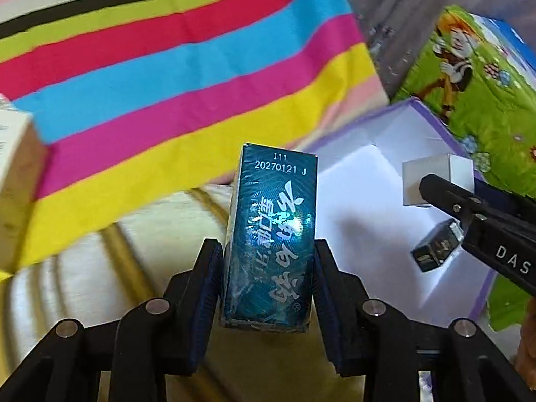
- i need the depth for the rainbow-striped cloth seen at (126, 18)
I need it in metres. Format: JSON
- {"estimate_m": 0.301}
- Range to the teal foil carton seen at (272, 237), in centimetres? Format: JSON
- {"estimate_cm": 10.4}
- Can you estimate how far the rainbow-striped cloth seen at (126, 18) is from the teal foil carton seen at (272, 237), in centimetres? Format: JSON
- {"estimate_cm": 31.5}
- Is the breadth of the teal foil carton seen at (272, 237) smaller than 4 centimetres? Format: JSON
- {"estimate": true}
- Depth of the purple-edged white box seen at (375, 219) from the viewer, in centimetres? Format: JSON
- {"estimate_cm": 39.9}
